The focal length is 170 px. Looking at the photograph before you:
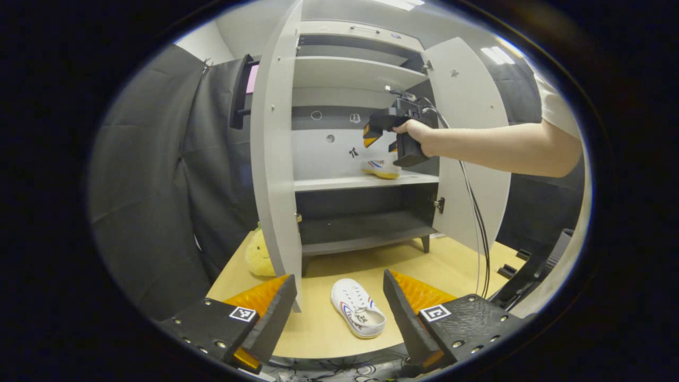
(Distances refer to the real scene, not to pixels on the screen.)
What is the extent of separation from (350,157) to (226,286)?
2.310 feet

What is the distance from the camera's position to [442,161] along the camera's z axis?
0.462 m

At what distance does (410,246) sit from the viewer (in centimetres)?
60.7

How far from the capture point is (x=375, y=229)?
55.5 centimetres

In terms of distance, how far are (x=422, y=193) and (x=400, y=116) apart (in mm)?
377

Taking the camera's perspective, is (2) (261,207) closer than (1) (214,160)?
Yes

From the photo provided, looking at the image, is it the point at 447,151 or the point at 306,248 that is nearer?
the point at 447,151

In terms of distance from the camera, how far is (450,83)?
33.5 cm

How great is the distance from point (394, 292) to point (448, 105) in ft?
1.874

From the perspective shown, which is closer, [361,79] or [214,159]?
[361,79]

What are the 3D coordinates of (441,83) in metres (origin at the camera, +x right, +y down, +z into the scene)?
(0.343, -0.416, 0.374)

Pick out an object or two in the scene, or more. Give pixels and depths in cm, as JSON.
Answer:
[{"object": "shoe cabinet", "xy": [345, 74], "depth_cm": 47.6}, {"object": "wooden floor", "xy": [456, 265], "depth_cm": 43.2}, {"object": "yellow plush toy", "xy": [259, 258], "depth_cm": 42.6}]

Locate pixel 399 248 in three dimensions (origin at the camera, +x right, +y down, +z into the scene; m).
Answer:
(0.241, 0.251, 0.610)

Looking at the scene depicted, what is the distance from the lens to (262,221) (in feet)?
0.571

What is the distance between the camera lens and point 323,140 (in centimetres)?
62.9

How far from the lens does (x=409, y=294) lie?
9.4cm

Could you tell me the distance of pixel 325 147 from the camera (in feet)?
2.082

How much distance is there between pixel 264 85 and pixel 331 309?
0.509 metres
